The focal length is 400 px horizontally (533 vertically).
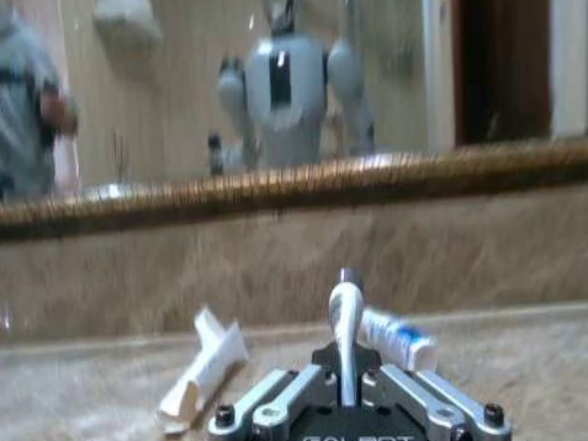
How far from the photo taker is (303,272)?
1.935ft

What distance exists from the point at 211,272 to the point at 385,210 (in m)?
0.266

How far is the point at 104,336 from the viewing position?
0.645 metres

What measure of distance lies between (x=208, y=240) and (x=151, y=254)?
9.2 centimetres

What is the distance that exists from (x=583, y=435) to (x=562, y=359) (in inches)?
4.93

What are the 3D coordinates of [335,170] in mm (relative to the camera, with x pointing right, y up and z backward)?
(57, 50, -543)

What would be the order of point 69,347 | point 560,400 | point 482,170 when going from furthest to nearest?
point 69,347 > point 482,170 > point 560,400

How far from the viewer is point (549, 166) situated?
1.709 feet

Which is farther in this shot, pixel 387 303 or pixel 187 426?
pixel 387 303

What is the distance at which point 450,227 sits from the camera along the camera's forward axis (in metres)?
0.556

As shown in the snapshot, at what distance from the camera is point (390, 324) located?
46.2cm

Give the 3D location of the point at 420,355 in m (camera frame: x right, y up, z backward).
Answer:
(0.133, -0.106, -0.410)

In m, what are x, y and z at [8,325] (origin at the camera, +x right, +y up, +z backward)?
(-0.452, -0.126, -0.667)

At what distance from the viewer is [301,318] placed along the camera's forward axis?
59.6 cm

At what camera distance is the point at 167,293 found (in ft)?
2.042

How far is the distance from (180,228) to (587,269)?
589mm

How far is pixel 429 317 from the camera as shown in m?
0.569

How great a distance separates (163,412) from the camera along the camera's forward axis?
0.406 metres

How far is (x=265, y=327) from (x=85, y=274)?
28.5cm

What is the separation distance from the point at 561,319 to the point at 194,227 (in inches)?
20.52

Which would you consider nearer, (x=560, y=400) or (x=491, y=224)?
(x=560, y=400)

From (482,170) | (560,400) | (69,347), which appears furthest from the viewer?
(69,347)

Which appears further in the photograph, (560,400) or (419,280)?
(419,280)
